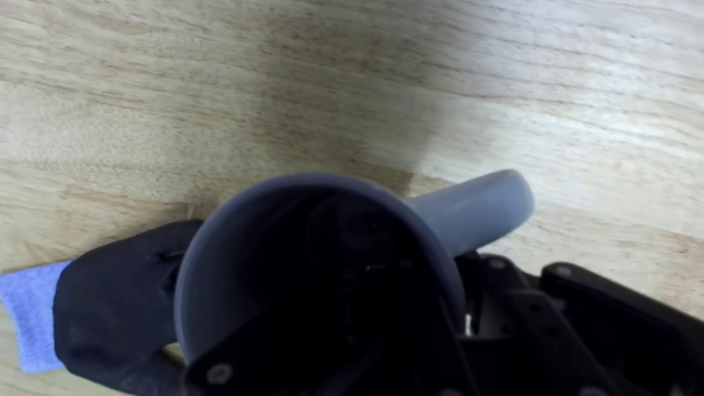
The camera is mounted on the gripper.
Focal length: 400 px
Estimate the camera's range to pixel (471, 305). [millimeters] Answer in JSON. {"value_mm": 139}
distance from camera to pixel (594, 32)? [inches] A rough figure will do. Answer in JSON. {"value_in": 9}
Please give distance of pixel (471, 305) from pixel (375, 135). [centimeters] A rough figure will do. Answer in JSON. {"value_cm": 13}
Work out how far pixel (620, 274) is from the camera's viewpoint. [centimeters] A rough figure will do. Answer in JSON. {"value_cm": 25}
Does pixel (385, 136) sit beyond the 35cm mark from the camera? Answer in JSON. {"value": false}
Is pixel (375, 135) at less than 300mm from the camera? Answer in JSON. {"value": true}
